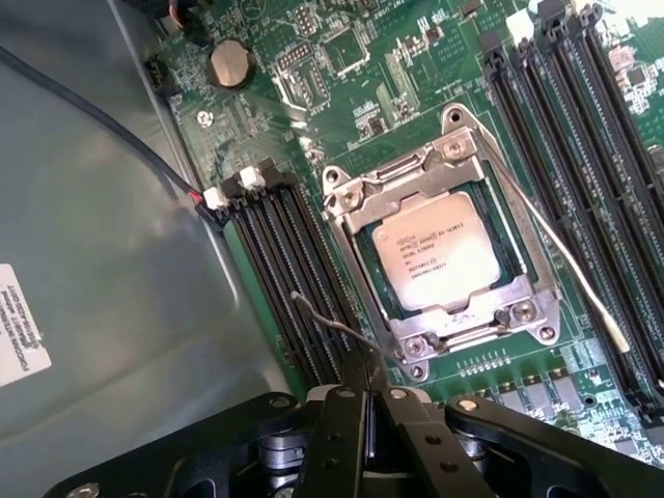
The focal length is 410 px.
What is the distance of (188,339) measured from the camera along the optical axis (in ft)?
0.52

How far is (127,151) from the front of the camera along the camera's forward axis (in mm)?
167

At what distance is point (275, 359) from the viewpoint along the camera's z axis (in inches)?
7.97

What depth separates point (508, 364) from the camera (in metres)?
0.17

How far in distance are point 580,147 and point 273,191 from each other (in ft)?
0.40

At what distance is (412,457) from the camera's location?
0.08 metres

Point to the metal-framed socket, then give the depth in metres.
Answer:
(361,211), 0.173 metres

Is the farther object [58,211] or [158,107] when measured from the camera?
[158,107]

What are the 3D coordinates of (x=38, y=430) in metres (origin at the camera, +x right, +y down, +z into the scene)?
(-0.073, 0.044, 0.101)

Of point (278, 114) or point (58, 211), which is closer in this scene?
point (58, 211)

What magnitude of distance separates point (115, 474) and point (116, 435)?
5.1cm

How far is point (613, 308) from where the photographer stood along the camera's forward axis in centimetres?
15.2

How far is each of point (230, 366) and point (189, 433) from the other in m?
0.09

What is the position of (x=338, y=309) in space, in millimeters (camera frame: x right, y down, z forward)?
(3, 26, 187)

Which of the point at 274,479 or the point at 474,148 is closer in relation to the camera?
the point at 274,479

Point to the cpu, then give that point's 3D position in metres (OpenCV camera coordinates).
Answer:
[440, 259], at (0.044, 0.002, 0.165)

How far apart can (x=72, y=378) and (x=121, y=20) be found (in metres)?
0.17

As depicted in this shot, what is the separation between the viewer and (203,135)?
0.650 feet

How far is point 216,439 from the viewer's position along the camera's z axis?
0.09 metres

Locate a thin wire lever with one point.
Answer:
[323, 320]
